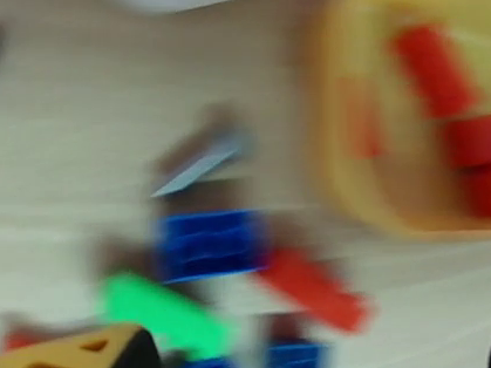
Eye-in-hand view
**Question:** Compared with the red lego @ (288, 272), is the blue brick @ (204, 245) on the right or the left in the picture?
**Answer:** left

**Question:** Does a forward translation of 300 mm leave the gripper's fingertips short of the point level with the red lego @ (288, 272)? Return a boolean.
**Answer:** false

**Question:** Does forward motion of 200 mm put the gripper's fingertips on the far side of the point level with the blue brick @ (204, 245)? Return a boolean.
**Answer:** true

